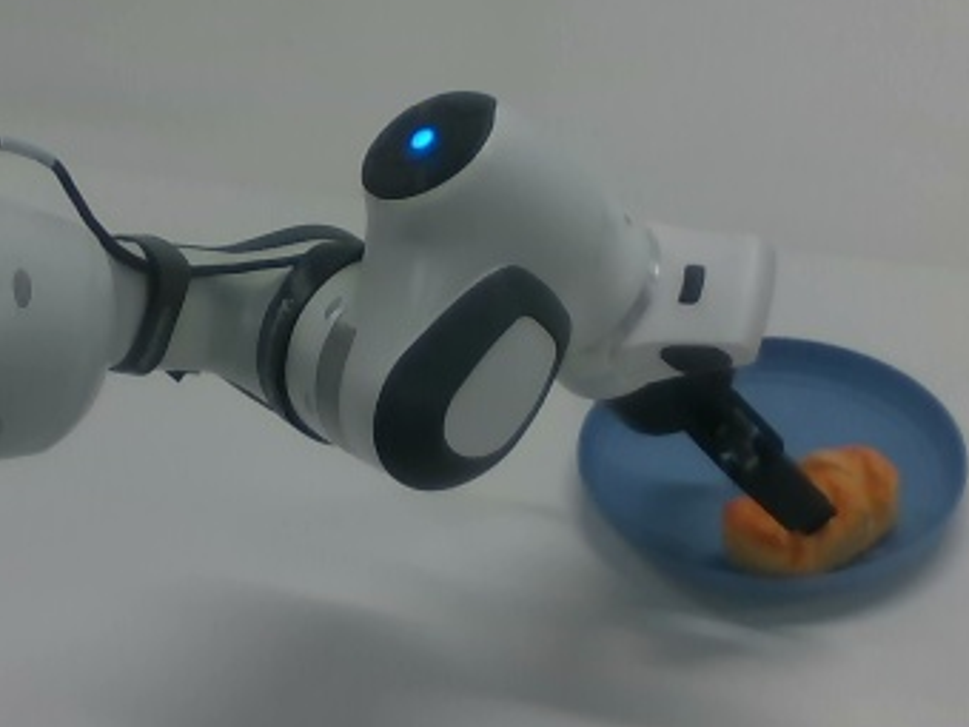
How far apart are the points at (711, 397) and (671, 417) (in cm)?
2.3
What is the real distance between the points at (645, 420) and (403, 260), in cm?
19.7
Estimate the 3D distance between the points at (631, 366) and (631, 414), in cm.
6.1
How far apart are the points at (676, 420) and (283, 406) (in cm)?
20.8
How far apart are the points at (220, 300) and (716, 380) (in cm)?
26.0
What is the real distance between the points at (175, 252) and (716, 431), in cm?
30.3
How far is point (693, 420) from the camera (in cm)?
89.3
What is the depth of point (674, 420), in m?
0.892
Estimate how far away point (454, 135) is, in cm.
77.4
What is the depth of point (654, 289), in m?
0.836
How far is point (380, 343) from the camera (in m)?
0.778
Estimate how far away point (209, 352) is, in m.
0.848
